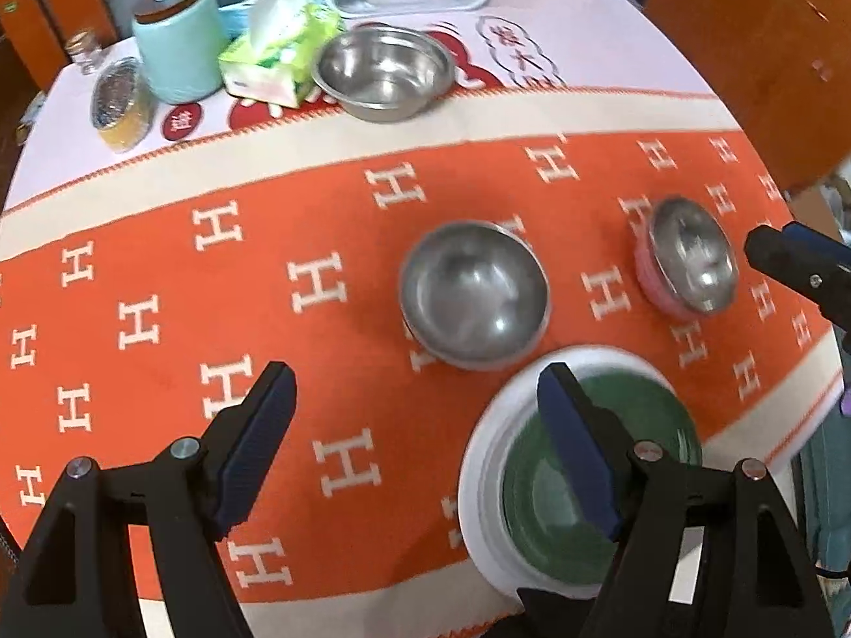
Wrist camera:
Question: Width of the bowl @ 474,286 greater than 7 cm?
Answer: yes

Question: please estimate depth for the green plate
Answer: 23.7 cm

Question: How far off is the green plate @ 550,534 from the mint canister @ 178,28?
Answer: 57.5 cm

